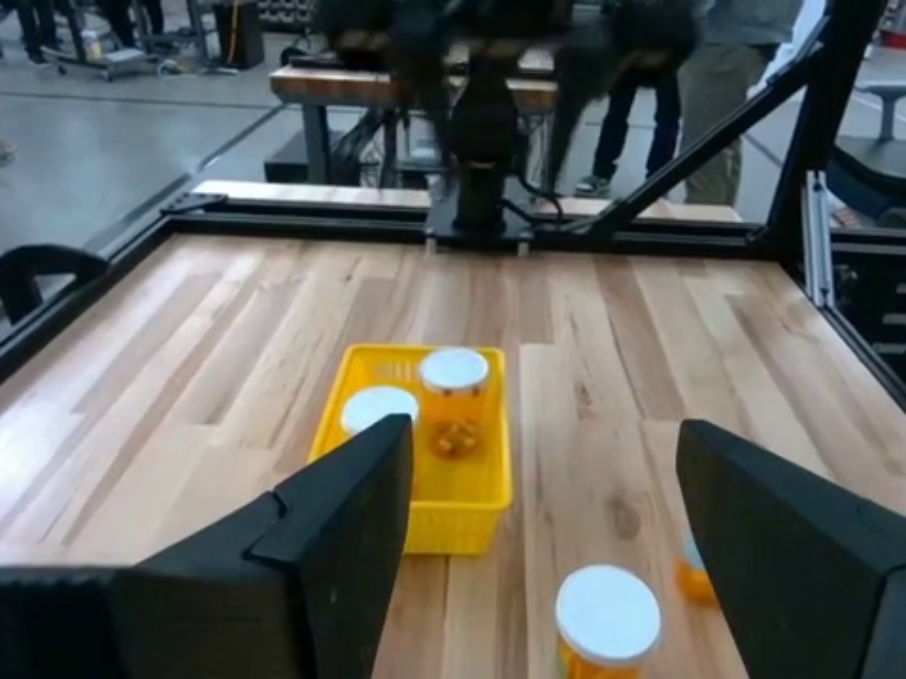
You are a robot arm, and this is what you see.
Putting the pill bottle near (453,368) and the round white cap near (610,615) in a lunchbox without changing their sideways order in the image, on which side does the pill bottle near (453,368) end up: left or right?
left
From the camera's view, a person staring at the round white cap near (610,615) hears 'look at the pill bottle near (453,368)'. Which way do they turn, right or left?
left
In a camera frame with z pointing forward, is the z-offset from the round white cap near (610,615) to the pill bottle near (453,368) negative or positive?
positive
If you set aside whichever of the pill bottle near (453,368) and the round white cap near (610,615) is farther from the camera, is the round white cap near (610,615) what remains?
yes
